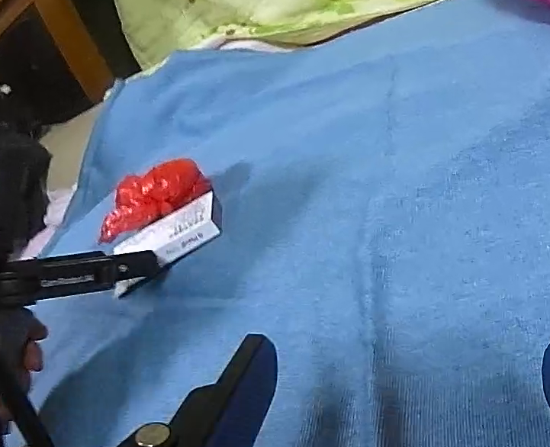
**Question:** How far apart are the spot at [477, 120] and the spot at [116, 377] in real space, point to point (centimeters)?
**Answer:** about 30.6 centimeters

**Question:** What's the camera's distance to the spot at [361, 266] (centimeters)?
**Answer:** about 24.6 centimeters

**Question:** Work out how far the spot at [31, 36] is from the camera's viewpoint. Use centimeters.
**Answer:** about 97.8 centimeters

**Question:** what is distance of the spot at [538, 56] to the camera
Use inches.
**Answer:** about 12.7 inches

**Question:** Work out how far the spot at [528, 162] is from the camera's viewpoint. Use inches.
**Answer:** about 9.3 inches

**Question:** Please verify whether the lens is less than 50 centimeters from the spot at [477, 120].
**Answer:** yes

